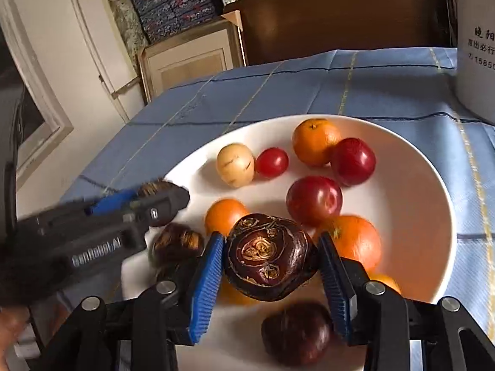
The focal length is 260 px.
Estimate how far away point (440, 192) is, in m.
0.15
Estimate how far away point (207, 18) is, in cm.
112.6
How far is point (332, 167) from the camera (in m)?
0.21
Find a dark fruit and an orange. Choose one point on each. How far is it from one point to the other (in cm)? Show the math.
Dark fruit: at (296, 335), depth ≈ 11.7 cm
Orange: at (313, 138), depth ≈ 22.7 cm
Offset across the image ≈ 11.7 cm
Depth offset = 22.7 − 11.7 = 11.0 cm
Total distance = √(offset across the image² + depth offset²) = √(11.7² + 11.0²) = 16.1 cm
